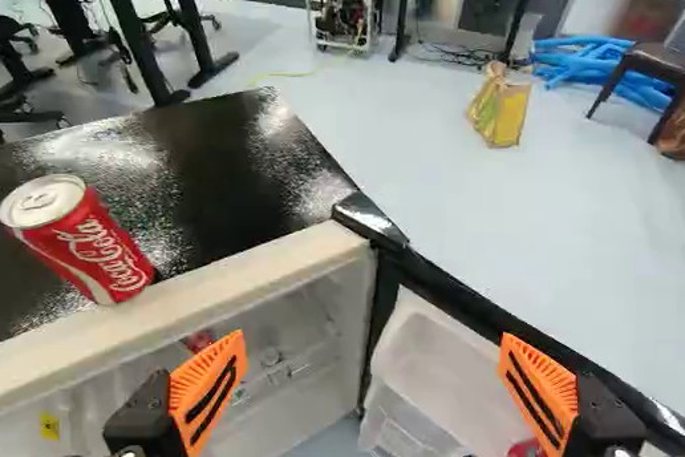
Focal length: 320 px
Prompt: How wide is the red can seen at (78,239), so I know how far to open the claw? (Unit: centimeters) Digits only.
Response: 6.4

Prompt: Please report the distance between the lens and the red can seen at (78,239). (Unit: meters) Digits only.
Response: 0.244

